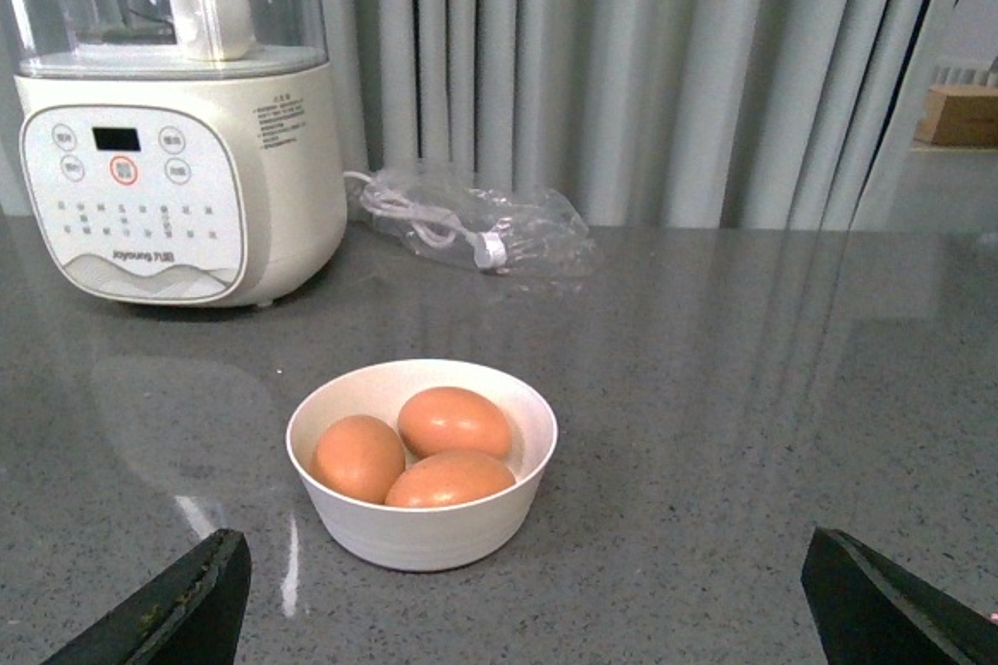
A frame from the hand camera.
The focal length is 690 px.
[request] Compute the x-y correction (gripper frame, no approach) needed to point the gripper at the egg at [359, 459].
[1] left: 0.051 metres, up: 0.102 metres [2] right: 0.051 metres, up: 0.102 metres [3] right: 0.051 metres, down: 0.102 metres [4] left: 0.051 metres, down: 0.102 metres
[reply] [4] left: 0.051 metres, down: 0.102 metres
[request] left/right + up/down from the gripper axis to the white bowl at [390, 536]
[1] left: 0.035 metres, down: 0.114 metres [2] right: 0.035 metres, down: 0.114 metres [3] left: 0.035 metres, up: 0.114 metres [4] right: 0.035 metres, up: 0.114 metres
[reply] [1] left: 0.035 metres, down: 0.114 metres
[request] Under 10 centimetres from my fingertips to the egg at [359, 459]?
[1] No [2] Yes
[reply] [1] No
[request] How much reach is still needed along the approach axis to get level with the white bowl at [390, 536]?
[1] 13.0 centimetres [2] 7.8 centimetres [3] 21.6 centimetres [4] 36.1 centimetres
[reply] [1] 13.0 centimetres
